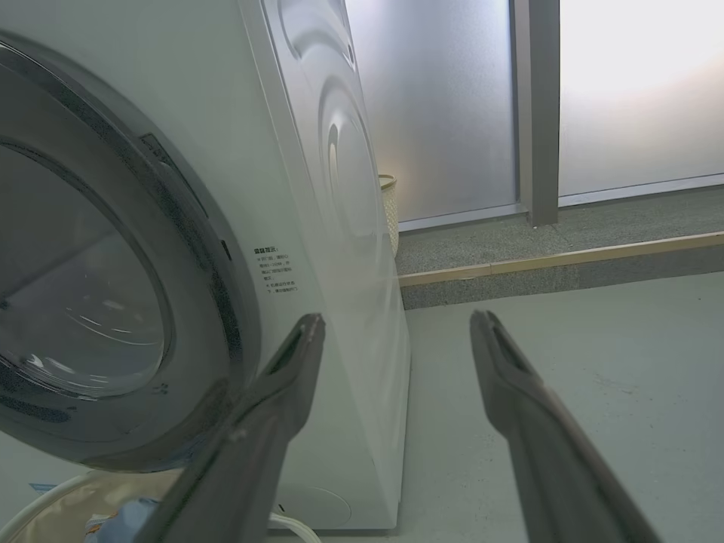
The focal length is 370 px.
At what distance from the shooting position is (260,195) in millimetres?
323

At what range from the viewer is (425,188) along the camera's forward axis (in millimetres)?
1293

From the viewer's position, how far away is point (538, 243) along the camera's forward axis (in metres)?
1.04

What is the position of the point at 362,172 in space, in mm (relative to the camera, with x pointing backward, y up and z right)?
(-574, 153, 0)

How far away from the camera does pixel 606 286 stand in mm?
968

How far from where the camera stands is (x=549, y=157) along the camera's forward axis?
105.6 centimetres

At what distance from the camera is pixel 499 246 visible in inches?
42.52

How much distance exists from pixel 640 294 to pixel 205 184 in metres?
1.05

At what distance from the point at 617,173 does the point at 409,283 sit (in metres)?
0.79

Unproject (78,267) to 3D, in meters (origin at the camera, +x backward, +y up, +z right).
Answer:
(-0.441, 0.005, -0.320)

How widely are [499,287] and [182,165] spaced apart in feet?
2.96

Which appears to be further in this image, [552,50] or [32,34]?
[552,50]

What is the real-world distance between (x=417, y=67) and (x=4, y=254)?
1.09 meters

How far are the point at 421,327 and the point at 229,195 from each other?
0.76 m

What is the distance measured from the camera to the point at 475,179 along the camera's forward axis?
49.39 inches

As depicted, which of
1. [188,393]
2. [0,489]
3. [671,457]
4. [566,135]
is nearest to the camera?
[188,393]

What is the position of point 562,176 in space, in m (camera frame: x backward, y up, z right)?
(-1.165, 0.316, 0.660)

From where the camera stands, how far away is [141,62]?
0.955 feet

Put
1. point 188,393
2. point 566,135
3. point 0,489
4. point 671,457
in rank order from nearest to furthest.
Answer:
point 188,393
point 671,457
point 0,489
point 566,135

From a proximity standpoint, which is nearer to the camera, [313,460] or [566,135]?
[313,460]

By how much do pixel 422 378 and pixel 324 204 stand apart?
0.56 metres

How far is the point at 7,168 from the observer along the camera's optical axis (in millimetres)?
370
